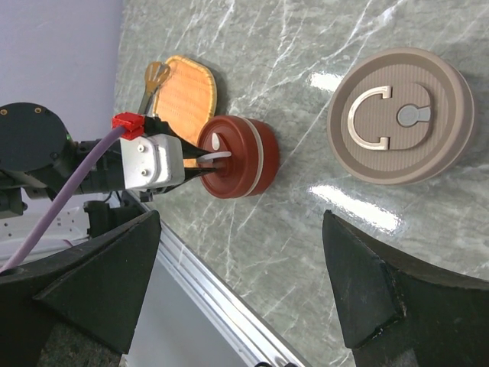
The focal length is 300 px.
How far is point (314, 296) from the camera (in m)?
0.393
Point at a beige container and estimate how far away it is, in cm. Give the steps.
Location: (401, 115)
Edge pixels: (401, 48), (401, 183)
Apparent size = 183 - 48 = 135 px
True size ≈ 11.1 cm
Depth = focal length × true size / apparent size = 300 × 11.1 / 135 = 24.7 cm
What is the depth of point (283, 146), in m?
0.419
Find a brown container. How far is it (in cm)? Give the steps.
Location: (245, 173)
Edge pixels: (236, 116), (241, 196)
Apparent size = √((241 - 236)² + (196 - 116)²) = 80 px
True size ≈ 10.7 cm
Depth = focal length × true size / apparent size = 300 × 10.7 / 80 = 40.1 cm
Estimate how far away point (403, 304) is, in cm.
6.9
